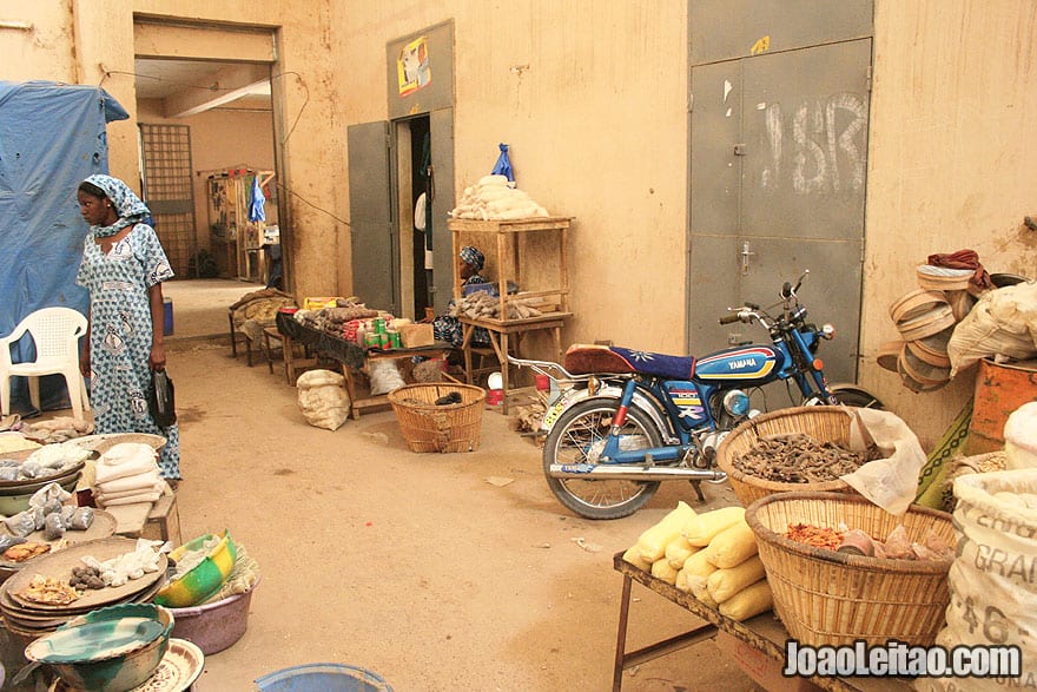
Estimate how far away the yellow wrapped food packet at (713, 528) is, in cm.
297.7
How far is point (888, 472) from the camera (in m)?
2.900
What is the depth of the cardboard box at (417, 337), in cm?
747.7
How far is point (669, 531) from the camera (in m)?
3.119
